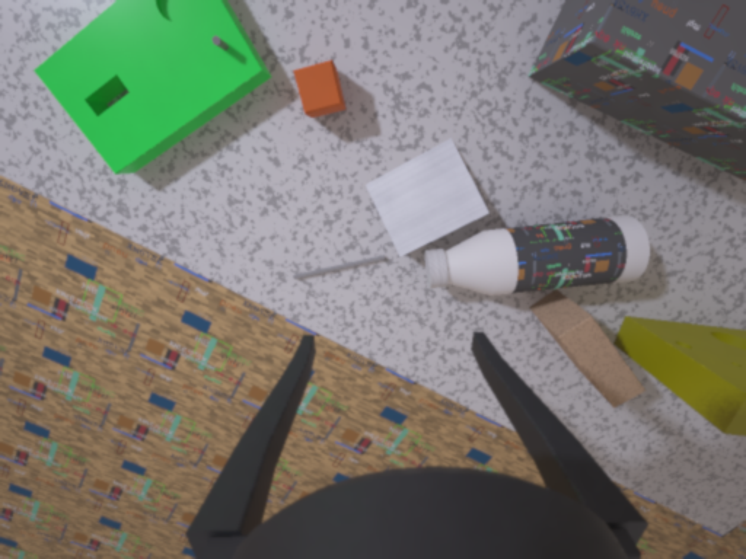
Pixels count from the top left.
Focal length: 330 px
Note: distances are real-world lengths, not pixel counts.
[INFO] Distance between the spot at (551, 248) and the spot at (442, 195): 8.6 centimetres
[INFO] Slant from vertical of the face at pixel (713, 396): 0 degrees
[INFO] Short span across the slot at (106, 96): 1.3 centimetres
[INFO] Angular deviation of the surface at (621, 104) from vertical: 0 degrees
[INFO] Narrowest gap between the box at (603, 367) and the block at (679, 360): 1.1 centimetres
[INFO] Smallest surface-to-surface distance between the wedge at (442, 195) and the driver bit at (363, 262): 1.3 centimetres
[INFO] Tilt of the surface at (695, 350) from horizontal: 89 degrees
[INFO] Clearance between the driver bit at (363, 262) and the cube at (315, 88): 11.5 centimetres
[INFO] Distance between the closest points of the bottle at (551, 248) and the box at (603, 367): 1.4 centimetres
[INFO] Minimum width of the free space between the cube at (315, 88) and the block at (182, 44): 2.1 centimetres
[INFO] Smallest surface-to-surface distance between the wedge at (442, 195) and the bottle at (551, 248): 0.5 centimetres
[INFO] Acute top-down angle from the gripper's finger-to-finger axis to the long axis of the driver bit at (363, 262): 12 degrees
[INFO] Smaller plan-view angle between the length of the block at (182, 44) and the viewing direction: 57 degrees
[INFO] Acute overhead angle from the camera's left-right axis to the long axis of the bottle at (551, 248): 7 degrees
